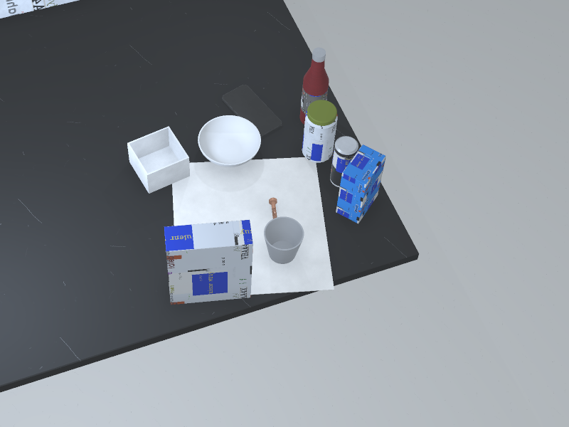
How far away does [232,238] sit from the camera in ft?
6.77

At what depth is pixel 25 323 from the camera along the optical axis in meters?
2.18

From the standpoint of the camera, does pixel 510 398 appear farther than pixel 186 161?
Yes

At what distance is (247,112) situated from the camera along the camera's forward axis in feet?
8.26

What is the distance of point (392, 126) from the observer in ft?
11.43

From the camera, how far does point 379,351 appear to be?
300.9 centimetres

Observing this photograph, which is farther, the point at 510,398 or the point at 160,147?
the point at 510,398

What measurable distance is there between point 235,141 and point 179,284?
460mm

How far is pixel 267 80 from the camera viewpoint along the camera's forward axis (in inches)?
101.93

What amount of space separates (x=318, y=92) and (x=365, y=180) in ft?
0.93

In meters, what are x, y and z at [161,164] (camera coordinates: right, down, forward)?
(-0.289, -0.116, 2.423)

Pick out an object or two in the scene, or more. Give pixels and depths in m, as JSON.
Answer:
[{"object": "bowl", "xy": [229, 141], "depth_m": 2.470}, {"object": "cup", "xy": [283, 238], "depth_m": 2.314}]

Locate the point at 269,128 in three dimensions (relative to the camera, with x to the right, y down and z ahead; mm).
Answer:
(-35, -205, 2494)

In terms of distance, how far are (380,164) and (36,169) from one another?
79.6cm

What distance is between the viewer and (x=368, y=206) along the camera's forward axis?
7.783 ft

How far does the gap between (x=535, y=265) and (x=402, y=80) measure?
828 mm

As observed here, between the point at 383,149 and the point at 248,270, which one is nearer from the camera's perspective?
the point at 248,270

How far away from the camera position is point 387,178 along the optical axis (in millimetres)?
3360
